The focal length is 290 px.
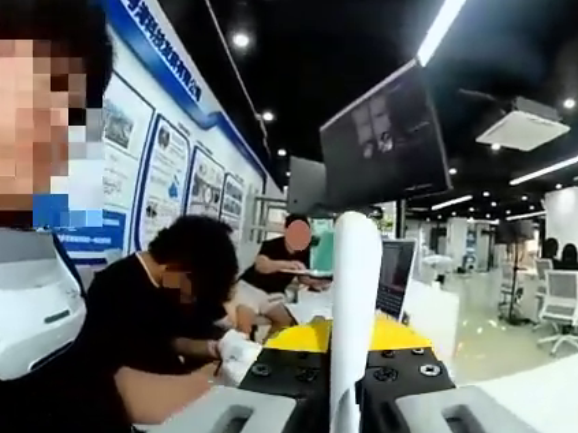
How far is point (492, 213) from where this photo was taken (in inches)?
174.24

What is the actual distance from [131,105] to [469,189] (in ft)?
16.666

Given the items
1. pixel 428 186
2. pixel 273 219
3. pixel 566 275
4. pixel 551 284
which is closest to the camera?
pixel 428 186

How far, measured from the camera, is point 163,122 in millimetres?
2078

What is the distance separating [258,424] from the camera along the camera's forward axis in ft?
0.164

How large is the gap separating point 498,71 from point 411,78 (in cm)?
241.0

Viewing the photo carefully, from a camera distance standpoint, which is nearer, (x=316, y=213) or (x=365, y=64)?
(x=316, y=213)

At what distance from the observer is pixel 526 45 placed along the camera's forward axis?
1521 mm

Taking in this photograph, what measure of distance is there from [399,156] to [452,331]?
5.721 feet

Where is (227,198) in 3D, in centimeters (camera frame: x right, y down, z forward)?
(-85.9, -23.3, 394.3)

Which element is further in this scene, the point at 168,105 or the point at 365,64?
the point at 365,64

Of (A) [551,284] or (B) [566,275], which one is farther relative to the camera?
(A) [551,284]

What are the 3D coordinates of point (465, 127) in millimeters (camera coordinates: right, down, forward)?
(2317, -1173, 3178)

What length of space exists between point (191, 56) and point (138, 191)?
1.340 meters

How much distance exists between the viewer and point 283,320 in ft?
6.522

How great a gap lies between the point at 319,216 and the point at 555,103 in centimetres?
305.8

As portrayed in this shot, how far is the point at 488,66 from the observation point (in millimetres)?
1985

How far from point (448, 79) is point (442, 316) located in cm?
231.5

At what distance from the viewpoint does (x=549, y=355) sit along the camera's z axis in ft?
5.856

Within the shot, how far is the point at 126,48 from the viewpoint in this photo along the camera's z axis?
1407mm

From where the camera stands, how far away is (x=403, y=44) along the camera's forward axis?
210.4 cm

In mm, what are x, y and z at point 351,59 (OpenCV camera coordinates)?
(577, -1566, 2515)

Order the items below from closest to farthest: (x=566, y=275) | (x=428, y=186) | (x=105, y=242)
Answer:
(x=428, y=186) → (x=105, y=242) → (x=566, y=275)
